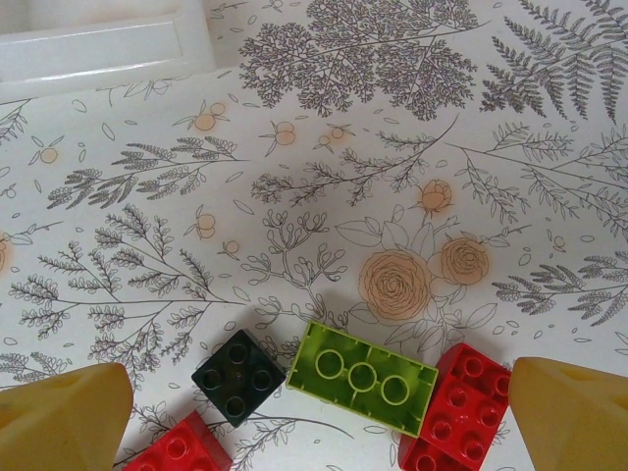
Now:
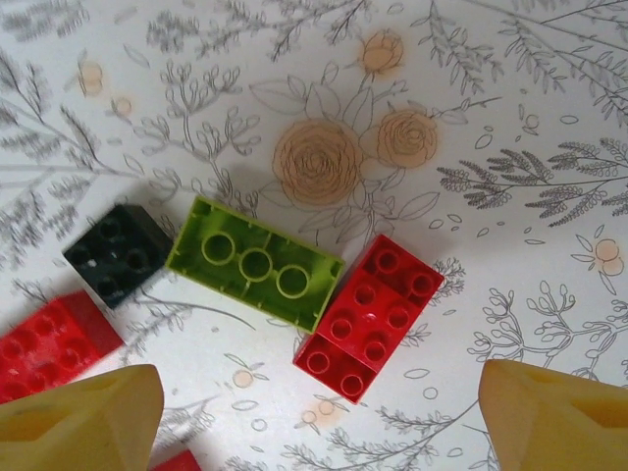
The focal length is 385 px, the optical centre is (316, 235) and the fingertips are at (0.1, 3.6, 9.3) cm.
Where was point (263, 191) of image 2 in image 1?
[352, 311]
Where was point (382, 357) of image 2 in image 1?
[481, 456]
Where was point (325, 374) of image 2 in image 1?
out of view
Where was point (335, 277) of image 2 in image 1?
[431, 383]
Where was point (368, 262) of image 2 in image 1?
[455, 368]
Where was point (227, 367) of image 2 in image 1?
out of view
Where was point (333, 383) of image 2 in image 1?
out of view
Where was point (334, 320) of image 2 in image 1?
[434, 423]
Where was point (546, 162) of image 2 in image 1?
[577, 273]
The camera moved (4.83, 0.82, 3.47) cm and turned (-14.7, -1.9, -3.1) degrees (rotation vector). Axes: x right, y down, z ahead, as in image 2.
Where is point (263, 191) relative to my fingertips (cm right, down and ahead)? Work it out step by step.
In image 1: (352, 311)
Lens distortion: small
Corrected for the turn = (352, 311) rotated by (14.7, 1.9, 3.1) degrees = (363, 214)
Disparity in x = 363 − 263 = 100 px
Pixels from centre = 363 − 316 = 47 px
Depth = (focal length × move right − pixels from centre × move ahead) ÷ disparity = (385 × 4.83 − 47 × 3.47) ÷ 100 = (1859.55 − 163.09) ÷ 100 = 1696.46 ÷ 100 = 17.0 cm
Right of the camera = (x − centre x) × depth ÷ focal length = (263 − 316) × 17.0 ÷ 385 = -2.3 cm
Down from the camera = (y − centre y) × depth ÷ focal length = (191 − 235) × 17.0 ÷ 385 = -1.9 cm
Offset = (right, down, depth) − fingertips = (-2.3, -1.9, 17.0) − (0.1, 3.6, 9.3) = (-2.4, -5.5, 7.7) cm
Between the fingers? no
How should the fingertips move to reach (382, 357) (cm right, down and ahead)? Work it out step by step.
In image 1: (481, 456)
Lens distortion: small
Corrected for the turn = (481, 456) rotated by (14.7, 1.9, 3.1) degrees = (469, 349)
Disparity in x = 469 − 382 = 87 px
Pixels from centre = 469 − 316 = 153 px
Depth = (focal length × move right − pixels from centre × move ahead) ÷ disparity = (385 × 4.83 − 153 × 3.47) ÷ 87 = (1859.55 − 530.91) ÷ 87 = 1328.64 ÷ 87 = 15.3 cm
Right of the camera = (x − centre x) × depth ÷ focal length = (382 − 316) × 15.3 ÷ 385 = 2.6 cm
Down from the camera = (y − centre y) × depth ÷ focal length = (357 − 235) × 15.3 ÷ 385 = 4.8 cm
Offset = (right, down, depth) − fingertips = (2.6, 4.8, 15.3) − (0.1, 3.6, 9.3) = (2.5, 1.2, 6.0) cm
Between the fingers? no
